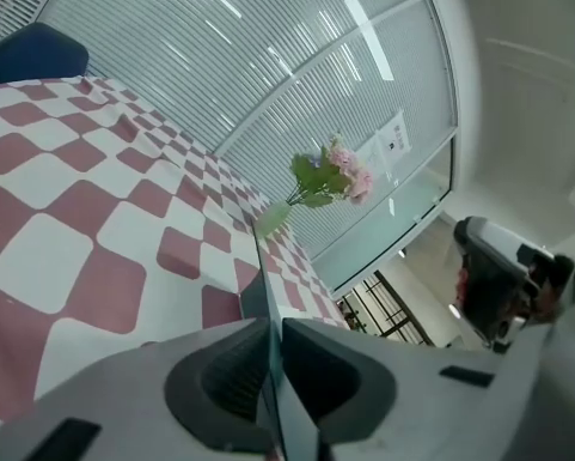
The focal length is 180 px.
Q: How far does the point at (418, 222) lie from the point of view of this shot? Give it in m. Digits only.
A: 1.887
Q: Can you tell how far the point at (283, 246) is from the camera? Give it in m. Digits only.
A: 0.616
Q: What depth would a depth sensor at the camera report for the point at (323, 229)? Give it in m. Digits only.
A: 1.302
